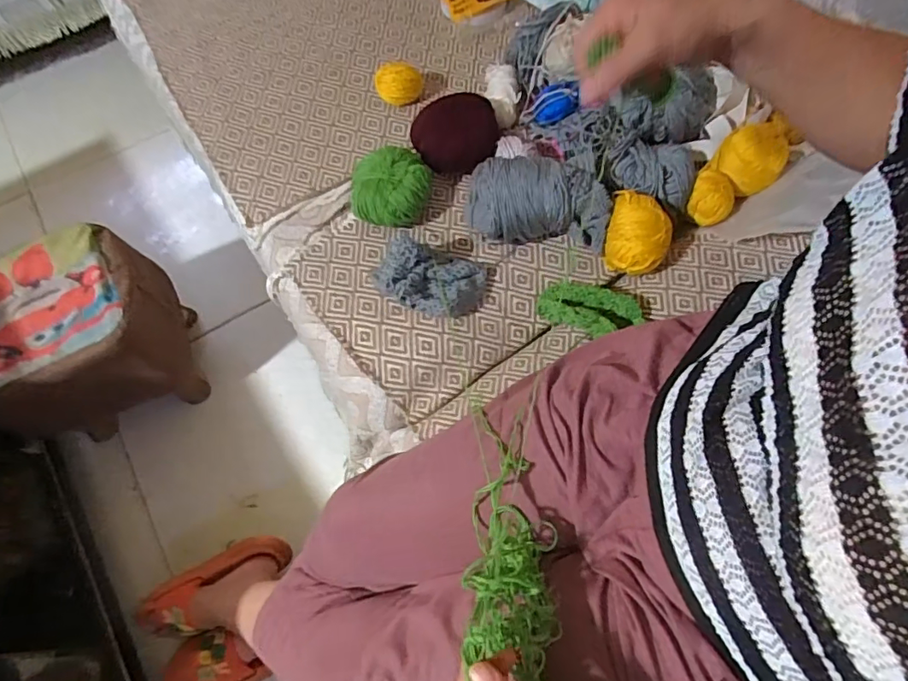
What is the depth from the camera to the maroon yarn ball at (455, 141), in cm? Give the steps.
Opposite edges: (409, 134), (500, 134)
Actual span parallel to the image plane: about 11.5 cm
Span in pixels = 500 - 409 = 91 px
Focal length: about 510 px
Depth = focal length * actual span / span in pixels = 510 * 11.5 / 91 = 64.5 cm
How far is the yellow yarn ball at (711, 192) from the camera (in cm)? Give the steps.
Opposite edges: (710, 164), (710, 227)
Actual span parallel to the image plane: about 7.4 cm
Span in pixels = 227 - 164 = 63 px
Depth = focal length * actual span / span in pixels = 510 * 7.4 / 63 = 59.9 cm
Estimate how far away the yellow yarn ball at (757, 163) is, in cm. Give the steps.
Opposite edges: (722, 173), (784, 128)
Actual span parallel to the image plane: about 9.2 cm
Span in pixels = sqrt((784 - 722)^2 + (173 - 128)^2) = 77 px
Depth = focal length * actual span / span in pixels = 510 * 9.2 / 77 = 60.9 cm
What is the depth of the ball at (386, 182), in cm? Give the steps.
Opposite edges: (350, 186), (431, 186)
Actual span parallel to the image plane: about 9.6 cm
Span in pixels = 431 - 350 = 81 px
Depth = focal length * actual span / span in pixels = 510 * 9.6 / 81 = 60.4 cm
